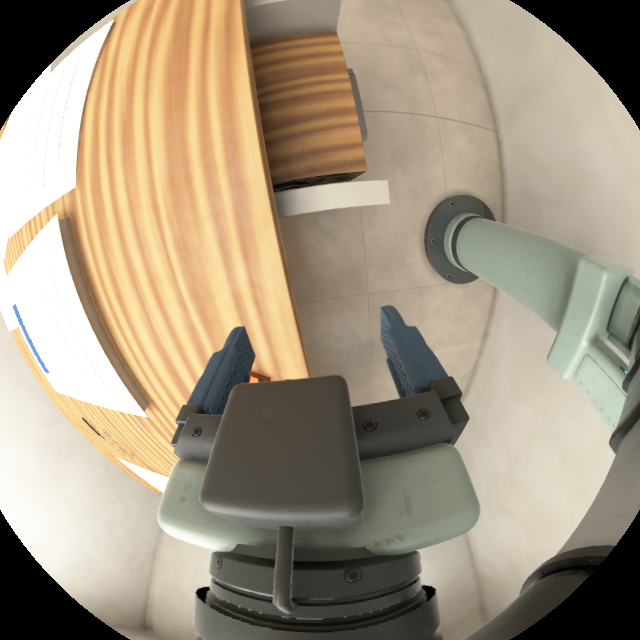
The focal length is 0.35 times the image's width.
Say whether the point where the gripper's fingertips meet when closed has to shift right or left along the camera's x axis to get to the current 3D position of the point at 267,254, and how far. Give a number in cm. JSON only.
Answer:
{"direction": "left", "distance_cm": 6.3}

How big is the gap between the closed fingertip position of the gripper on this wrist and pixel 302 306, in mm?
993

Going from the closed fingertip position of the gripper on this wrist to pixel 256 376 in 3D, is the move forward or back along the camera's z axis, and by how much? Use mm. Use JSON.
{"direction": "forward", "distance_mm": 206}

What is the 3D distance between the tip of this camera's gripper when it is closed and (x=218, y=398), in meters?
0.08

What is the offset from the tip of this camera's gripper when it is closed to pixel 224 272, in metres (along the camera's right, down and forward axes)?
(-0.126, -0.074, 0.124)

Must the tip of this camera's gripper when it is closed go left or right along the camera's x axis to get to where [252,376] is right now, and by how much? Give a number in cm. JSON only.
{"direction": "left", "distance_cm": 11.0}

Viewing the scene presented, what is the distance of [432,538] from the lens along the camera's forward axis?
0.03 m

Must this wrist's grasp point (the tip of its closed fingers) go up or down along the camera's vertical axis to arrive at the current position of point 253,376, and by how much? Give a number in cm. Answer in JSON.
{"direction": "down", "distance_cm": 8.7}

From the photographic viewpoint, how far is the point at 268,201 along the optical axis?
0.24 meters

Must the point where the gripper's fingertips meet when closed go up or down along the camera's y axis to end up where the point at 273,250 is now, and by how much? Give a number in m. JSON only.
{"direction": "up", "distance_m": 0.097}

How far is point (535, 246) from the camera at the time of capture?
17.08 inches

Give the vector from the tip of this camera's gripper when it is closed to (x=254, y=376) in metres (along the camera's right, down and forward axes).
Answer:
(-0.107, 0.087, 0.204)

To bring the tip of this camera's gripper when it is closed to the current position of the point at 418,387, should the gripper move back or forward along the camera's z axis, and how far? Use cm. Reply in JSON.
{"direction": "back", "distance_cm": 7.3}

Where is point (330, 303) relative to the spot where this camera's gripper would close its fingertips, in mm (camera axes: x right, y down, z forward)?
(58, -93, 982)

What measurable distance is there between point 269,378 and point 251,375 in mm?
32

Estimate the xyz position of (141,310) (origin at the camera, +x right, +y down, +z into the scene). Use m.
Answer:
(-0.312, -0.017, 0.305)

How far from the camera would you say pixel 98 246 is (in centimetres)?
23.9

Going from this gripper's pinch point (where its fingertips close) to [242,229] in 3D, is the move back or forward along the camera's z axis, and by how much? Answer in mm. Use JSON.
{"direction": "forward", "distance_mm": 97}
